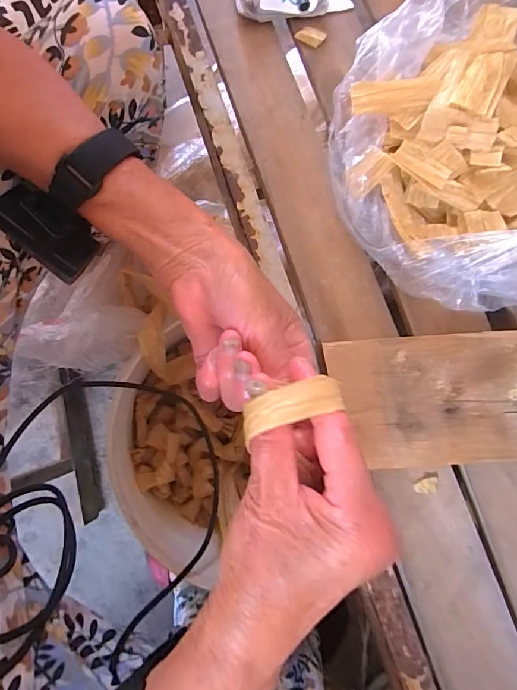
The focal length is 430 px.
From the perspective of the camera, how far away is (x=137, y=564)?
660 mm

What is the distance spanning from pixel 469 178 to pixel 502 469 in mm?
210

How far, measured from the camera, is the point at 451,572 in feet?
1.153

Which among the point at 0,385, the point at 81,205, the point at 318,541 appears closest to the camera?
the point at 318,541

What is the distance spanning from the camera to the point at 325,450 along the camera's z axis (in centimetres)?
21.6

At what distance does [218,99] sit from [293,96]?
64 millimetres

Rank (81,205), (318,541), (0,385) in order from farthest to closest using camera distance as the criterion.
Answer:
(0,385)
(81,205)
(318,541)

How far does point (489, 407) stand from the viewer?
339 millimetres

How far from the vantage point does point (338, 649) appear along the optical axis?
673 mm

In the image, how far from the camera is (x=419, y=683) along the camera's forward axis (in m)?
0.343

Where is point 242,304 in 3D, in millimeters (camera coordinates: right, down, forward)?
(-12, -26, 242)

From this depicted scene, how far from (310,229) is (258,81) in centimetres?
13.8

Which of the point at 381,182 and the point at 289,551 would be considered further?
the point at 381,182

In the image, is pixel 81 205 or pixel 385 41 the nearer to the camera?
pixel 81 205

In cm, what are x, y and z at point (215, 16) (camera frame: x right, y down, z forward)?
(-3.9, -29.5, 33.8)

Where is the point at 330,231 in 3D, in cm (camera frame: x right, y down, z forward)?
(5.3, -9.6, 34.8)

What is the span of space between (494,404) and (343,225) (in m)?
0.161

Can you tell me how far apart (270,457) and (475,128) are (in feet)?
0.899

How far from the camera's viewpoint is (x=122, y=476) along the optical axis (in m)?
0.427

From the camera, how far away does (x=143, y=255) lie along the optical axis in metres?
0.252

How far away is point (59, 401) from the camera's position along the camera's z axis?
2.038ft

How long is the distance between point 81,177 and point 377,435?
0.256 meters

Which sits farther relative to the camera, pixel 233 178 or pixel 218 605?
pixel 233 178
